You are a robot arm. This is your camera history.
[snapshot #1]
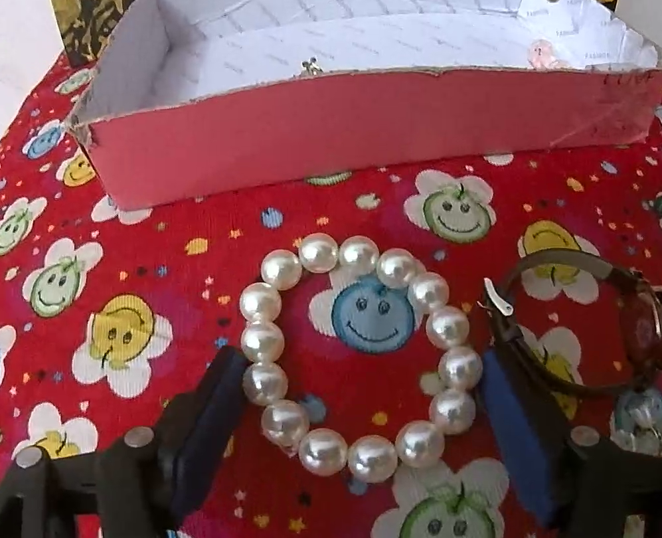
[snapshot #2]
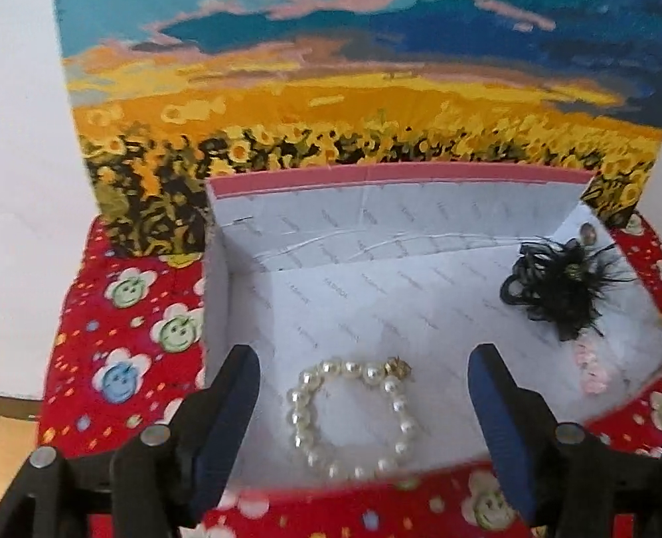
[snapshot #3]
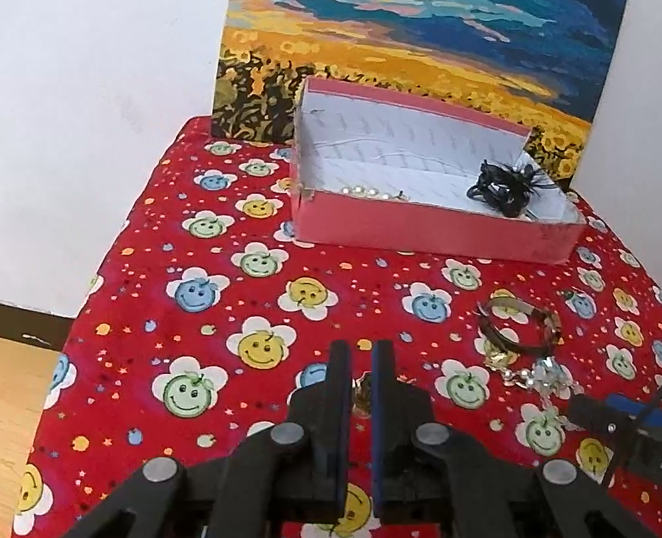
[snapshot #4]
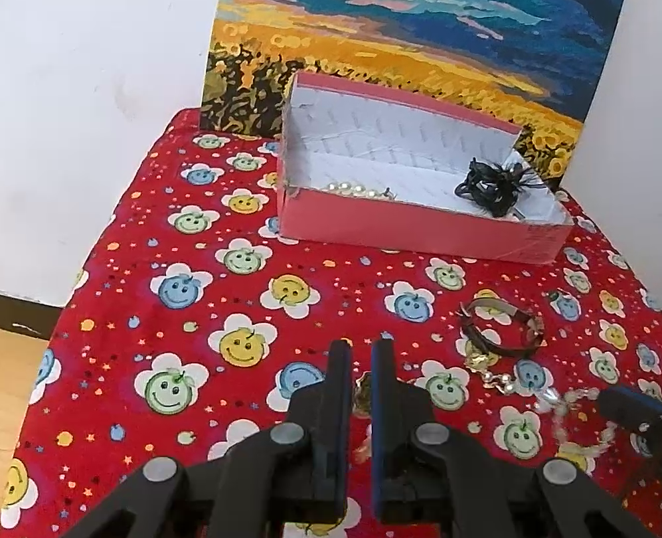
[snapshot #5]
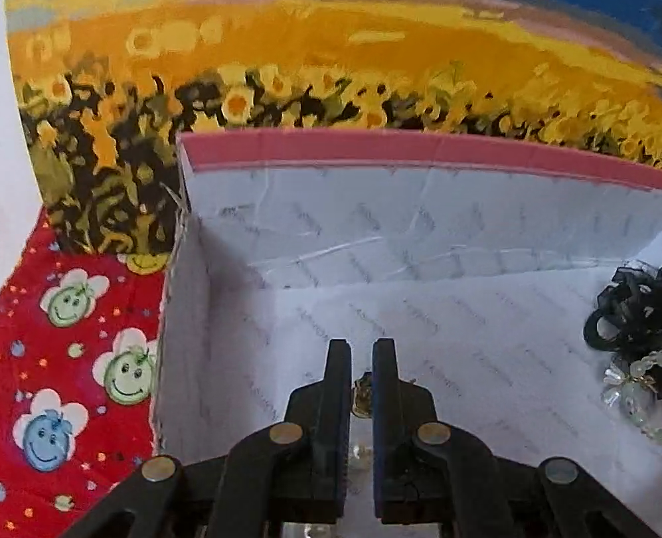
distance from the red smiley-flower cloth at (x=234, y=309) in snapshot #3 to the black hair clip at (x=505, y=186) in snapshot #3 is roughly 30.7 cm
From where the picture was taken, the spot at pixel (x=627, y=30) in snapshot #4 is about 40.0 cm away.
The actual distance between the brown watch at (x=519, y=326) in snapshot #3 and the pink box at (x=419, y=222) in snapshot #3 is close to 11.3 cm.
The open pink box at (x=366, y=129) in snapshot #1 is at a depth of 14.1 cm.
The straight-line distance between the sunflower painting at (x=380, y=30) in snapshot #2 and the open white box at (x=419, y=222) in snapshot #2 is 13.5 cm.
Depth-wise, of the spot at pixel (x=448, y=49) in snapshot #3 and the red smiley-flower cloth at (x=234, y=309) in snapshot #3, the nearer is the red smiley-flower cloth at (x=234, y=309) in snapshot #3.
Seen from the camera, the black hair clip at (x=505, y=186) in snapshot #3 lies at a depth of 39.7 cm.
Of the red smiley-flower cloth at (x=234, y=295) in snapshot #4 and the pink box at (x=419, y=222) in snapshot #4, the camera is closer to the red smiley-flower cloth.
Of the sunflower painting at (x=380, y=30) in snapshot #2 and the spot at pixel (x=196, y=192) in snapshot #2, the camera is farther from the spot at pixel (x=196, y=192) in snapshot #2.
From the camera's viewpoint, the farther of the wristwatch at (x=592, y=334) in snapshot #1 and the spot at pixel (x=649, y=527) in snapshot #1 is the wristwatch at (x=592, y=334) in snapshot #1.
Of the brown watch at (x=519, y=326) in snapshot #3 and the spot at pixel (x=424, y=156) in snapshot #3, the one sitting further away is the spot at pixel (x=424, y=156) in snapshot #3.
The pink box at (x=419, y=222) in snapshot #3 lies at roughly 31.1 cm from the camera.
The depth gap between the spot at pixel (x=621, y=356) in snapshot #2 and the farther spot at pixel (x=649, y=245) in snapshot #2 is 8.9 cm.
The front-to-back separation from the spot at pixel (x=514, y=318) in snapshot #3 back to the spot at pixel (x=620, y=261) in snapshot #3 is 10.9 cm.
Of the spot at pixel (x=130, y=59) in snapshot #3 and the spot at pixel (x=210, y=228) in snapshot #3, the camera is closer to the spot at pixel (x=210, y=228) in snapshot #3.
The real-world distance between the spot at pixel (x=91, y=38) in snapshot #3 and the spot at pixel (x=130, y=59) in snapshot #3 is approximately 6.9 cm.
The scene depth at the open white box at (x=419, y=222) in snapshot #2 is 28.4 cm.
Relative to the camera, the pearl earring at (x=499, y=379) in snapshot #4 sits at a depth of 25.0 cm.
